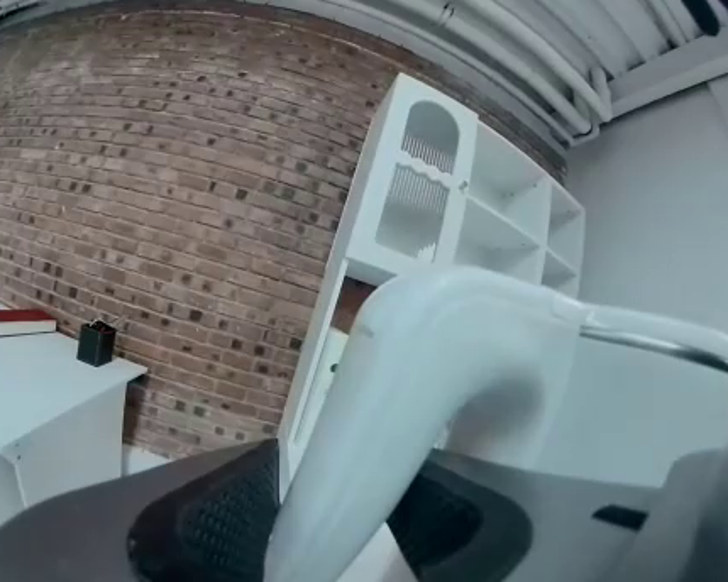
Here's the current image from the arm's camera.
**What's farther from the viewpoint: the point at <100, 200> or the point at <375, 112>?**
The point at <375, 112>.

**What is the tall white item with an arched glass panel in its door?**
A cabinet with shelves

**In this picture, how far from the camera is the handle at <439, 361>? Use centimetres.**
6.1 centimetres.

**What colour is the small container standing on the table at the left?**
The small container is black.

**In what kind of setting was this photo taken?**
The photo was taken in an indoor room with a brick wall and exposed ceiling pipes.

